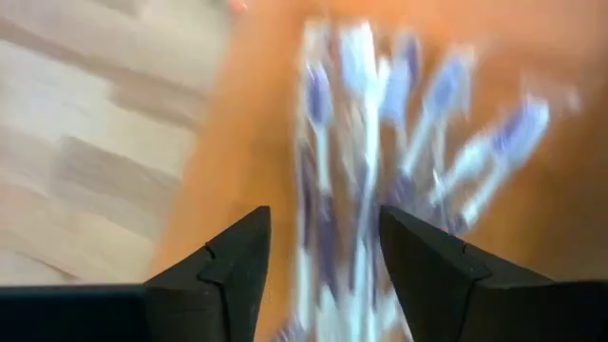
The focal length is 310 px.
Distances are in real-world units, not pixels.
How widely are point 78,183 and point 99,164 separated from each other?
0.065ft

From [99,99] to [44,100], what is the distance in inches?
1.51

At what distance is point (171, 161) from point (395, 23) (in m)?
0.158

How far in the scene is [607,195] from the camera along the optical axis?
0.487 feet

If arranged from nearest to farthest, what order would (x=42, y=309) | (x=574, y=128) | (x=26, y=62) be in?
(x=42, y=309)
(x=574, y=128)
(x=26, y=62)

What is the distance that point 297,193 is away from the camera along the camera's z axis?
0.189 meters

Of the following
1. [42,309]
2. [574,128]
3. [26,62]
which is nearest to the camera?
[42,309]

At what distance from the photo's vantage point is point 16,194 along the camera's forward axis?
0.675ft

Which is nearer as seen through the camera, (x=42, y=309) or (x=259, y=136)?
(x=42, y=309)

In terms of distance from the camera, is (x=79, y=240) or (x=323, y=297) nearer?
(x=323, y=297)

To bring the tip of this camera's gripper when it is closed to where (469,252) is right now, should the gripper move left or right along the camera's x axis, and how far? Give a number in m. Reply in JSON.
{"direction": "right", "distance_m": 0.028}

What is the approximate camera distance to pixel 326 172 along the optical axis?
0.180 meters

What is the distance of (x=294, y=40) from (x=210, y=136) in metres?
0.077

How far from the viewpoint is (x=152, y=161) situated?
19.6 cm

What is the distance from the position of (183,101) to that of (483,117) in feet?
0.582

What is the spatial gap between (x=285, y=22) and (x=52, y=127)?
0.542 feet

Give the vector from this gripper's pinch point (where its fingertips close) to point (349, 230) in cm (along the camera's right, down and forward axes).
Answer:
(1.7, 1.7, 7.0)

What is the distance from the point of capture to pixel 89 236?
8.02 inches

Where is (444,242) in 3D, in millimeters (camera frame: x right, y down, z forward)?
(35, 18, 76)

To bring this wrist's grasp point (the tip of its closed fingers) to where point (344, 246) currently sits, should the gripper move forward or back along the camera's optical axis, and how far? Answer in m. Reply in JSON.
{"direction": "forward", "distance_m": 0.071}

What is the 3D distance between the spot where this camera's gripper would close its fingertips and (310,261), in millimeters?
85

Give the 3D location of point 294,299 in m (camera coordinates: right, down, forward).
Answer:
(-0.005, 0.081, 0.192)

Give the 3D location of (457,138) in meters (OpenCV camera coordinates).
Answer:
(0.087, -0.017, 0.174)

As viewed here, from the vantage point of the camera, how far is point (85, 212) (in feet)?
0.665

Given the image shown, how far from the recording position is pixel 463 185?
16.7 cm

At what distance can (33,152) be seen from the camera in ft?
0.665

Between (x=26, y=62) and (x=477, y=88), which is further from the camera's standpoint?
(x=26, y=62)
